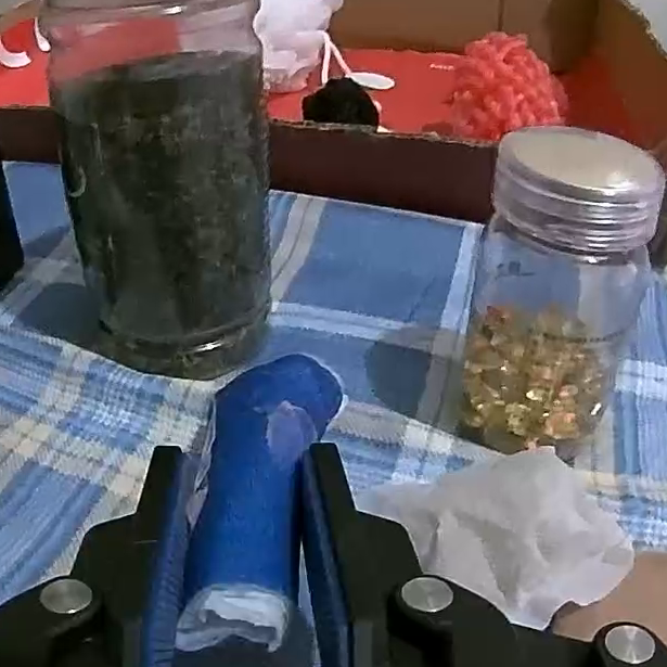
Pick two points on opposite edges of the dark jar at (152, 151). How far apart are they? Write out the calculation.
Physical size: about 5.4 cm
Edge pixels: (61, 165), (268, 134)
Size in the image = sqrt((268 - 61)^2 + (165 - 134)^2) = 209 px
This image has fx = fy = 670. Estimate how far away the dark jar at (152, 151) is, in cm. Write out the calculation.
Distance = focal length * physical size / size in the image = 670 * 5.4 / 209 = 17.3 cm
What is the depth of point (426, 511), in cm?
13.9
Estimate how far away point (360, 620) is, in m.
0.070
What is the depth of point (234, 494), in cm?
10.7
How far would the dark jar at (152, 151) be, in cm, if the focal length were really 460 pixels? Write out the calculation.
Distance = focal length * physical size / size in the image = 460 * 5.4 / 209 = 11.9 cm
